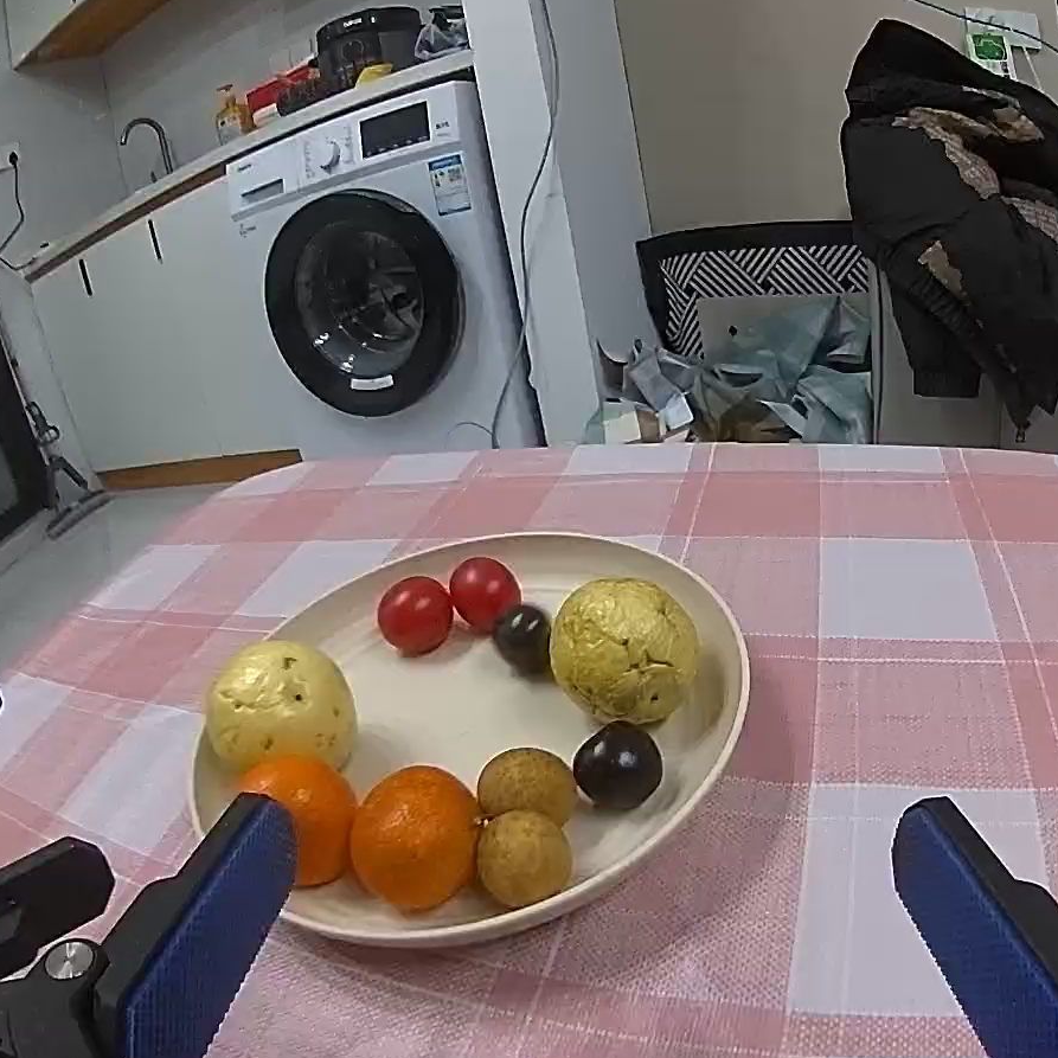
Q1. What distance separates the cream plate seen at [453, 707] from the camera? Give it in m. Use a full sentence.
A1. The camera sees the cream plate seen at [453, 707] at a depth of 0.271m.

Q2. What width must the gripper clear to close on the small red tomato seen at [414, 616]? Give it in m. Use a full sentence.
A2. The small red tomato seen at [414, 616] has a width of 0.031m.

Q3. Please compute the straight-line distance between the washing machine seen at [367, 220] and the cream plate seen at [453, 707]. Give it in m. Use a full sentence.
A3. A straight line from the washing machine seen at [367, 220] to the cream plate seen at [453, 707] would be 1.409m long.

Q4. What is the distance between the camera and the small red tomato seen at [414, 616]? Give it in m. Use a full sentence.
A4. The z-distance from the camera to the small red tomato seen at [414, 616] is 0.293m.

